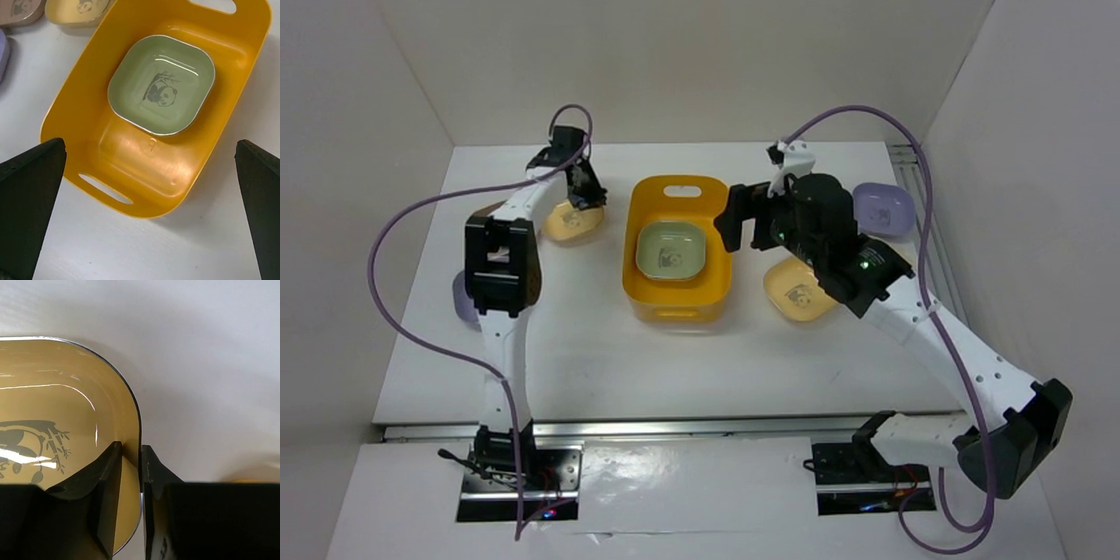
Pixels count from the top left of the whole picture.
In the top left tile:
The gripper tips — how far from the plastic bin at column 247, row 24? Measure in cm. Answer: 33.2 cm
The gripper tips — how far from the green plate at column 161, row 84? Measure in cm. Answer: 32.6 cm
